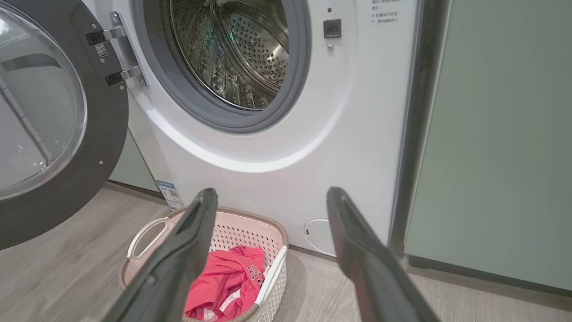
Comparing the hinge at (124, 57) and the catch at (332, 27), the smaller distance from the camera belongs to the catch.
The spot at (313, 156) lies at roughly 0.487 meters from the camera.
Taking depth into account, the catch at (332, 27) and the hinge at (124, 57) are 0.420 meters apart.
The depth of the spot at (102, 40) is 0.501 meters.
Looking at the spot at (26, 130) and the spot at (141, 226), what sits nearer the lens is the spot at (26, 130).
